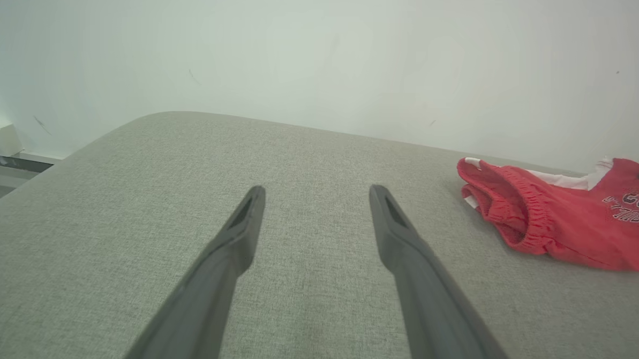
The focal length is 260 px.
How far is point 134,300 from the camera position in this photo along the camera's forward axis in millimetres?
177

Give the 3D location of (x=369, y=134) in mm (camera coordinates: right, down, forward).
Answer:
(130, -117, 673)

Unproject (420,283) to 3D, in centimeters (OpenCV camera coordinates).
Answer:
(2.7, 2.8, 6.8)

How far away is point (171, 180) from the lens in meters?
0.286

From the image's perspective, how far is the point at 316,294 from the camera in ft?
0.653

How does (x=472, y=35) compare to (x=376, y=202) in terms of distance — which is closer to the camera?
(x=376, y=202)

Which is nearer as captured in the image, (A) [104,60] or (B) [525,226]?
(B) [525,226]

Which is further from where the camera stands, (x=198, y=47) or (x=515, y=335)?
(x=198, y=47)

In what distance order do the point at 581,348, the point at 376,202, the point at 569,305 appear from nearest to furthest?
1. the point at 376,202
2. the point at 581,348
3. the point at 569,305

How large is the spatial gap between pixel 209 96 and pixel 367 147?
0.438 meters

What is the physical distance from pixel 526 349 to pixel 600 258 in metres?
0.126

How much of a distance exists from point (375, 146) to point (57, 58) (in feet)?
2.591

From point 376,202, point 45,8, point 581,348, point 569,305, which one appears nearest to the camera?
point 376,202

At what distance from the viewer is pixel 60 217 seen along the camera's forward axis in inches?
8.92

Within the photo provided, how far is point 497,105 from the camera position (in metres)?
0.623

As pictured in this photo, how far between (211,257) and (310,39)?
59.6 cm

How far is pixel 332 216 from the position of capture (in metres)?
0.265

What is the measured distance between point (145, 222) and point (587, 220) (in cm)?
42.4

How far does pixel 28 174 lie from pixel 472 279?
115.4cm

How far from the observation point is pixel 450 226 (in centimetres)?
27.8

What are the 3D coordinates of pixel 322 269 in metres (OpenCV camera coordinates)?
(0.003, 0.076, 0.215)

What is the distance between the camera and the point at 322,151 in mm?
382

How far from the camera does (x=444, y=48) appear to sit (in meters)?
0.569
